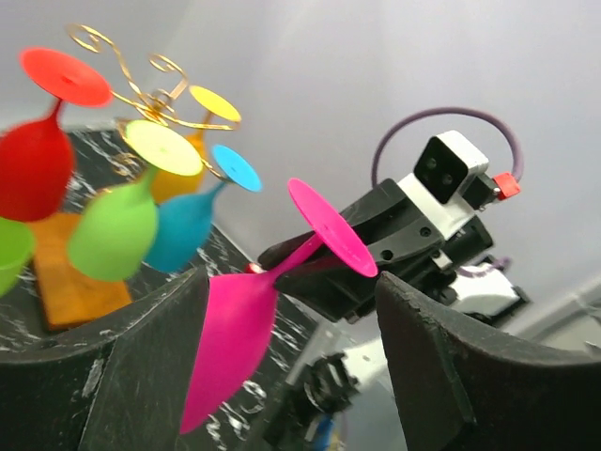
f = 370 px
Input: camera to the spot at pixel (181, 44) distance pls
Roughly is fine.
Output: roughly 0.88 m
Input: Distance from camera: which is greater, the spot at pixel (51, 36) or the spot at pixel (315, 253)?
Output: the spot at pixel (51, 36)
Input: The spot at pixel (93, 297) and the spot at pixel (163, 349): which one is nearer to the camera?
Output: the spot at pixel (163, 349)
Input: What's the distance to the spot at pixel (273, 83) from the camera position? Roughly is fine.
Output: roughly 0.81 m
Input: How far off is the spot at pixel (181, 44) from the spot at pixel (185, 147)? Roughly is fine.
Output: roughly 0.64 m
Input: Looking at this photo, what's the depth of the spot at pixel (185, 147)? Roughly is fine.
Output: roughly 0.38 m
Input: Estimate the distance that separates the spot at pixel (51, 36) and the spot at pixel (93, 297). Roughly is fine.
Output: roughly 0.49 m
